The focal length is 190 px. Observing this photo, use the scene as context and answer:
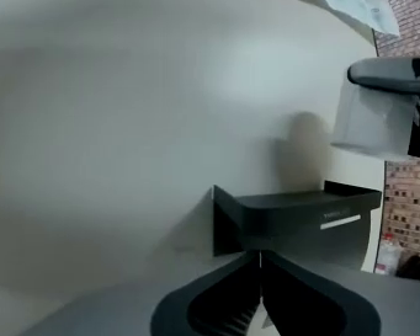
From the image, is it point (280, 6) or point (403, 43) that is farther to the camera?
point (403, 43)

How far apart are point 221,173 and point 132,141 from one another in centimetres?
10.6

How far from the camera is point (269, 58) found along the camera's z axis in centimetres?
23.5

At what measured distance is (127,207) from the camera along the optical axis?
0.204m

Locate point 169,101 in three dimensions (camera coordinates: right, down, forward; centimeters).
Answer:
(-4.8, -7.5, 21.0)

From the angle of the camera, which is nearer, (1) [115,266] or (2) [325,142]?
(1) [115,266]

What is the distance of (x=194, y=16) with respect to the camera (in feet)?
0.692

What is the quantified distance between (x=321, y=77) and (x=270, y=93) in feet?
0.389

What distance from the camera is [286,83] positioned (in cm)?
24.2

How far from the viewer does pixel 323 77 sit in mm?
259

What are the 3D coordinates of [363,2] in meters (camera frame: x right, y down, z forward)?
(0.362, -0.438, 0.267)

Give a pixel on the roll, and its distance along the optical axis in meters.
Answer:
(366, 122), 0.142 meters

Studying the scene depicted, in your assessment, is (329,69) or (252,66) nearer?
(252,66)

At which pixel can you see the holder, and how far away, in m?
[298, 218], 0.135 m

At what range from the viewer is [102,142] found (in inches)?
7.69

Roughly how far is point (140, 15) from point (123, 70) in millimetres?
80

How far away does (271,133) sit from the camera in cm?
23.9

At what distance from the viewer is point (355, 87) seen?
0.484 feet

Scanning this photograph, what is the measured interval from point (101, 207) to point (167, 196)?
0.073 m
